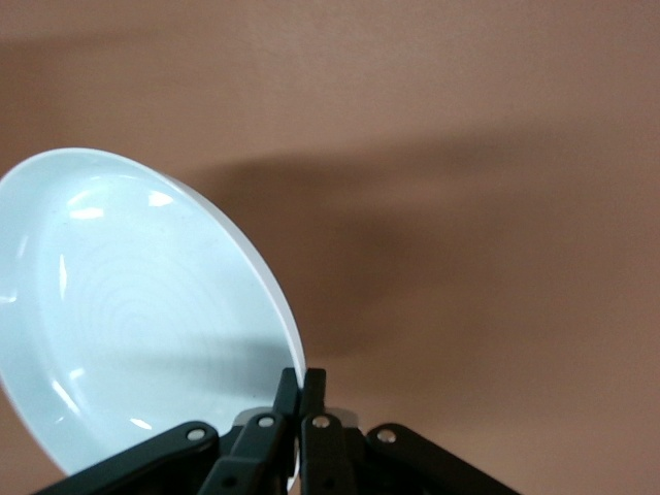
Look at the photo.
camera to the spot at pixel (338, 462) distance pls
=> 92 millimetres.
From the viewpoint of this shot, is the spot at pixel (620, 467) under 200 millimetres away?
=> No.
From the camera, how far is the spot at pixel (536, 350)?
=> 368 millimetres.
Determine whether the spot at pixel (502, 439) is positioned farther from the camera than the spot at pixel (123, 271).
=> Yes.
